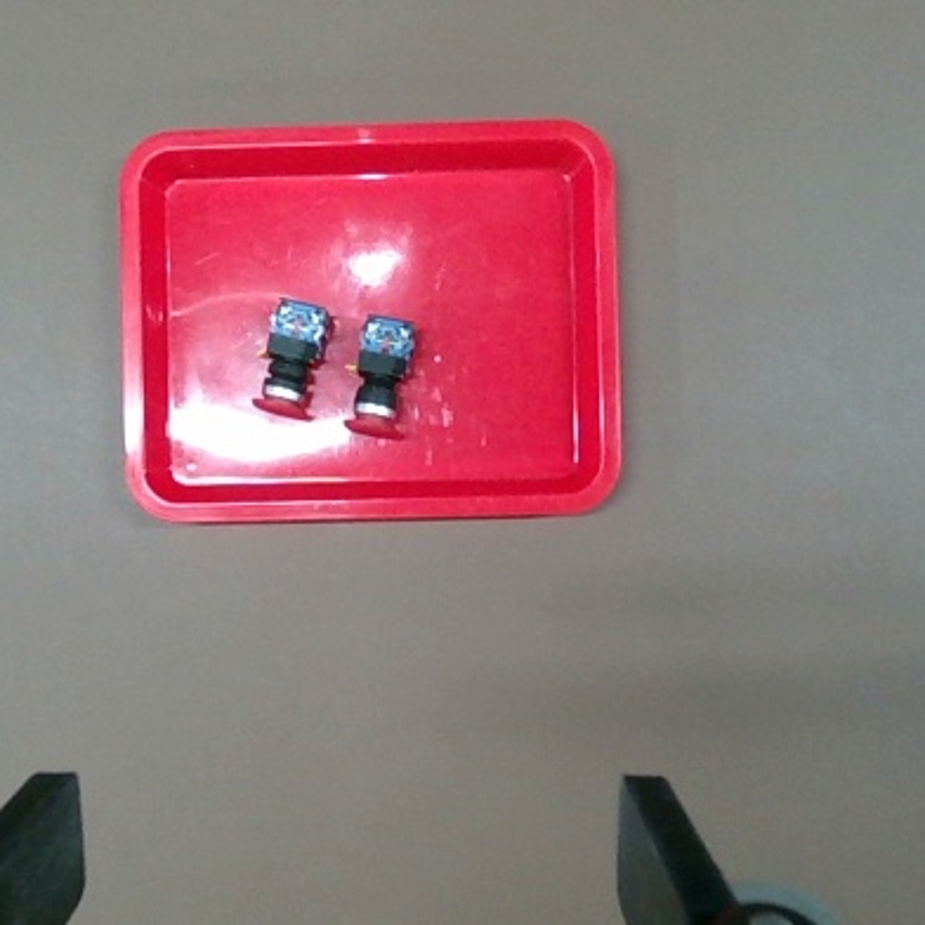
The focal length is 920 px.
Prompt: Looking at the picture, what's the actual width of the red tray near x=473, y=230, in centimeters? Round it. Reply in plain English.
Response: Close to 33 cm.

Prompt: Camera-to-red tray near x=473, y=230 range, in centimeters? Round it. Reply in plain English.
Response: The camera is 64 cm from the red tray near x=473, y=230.

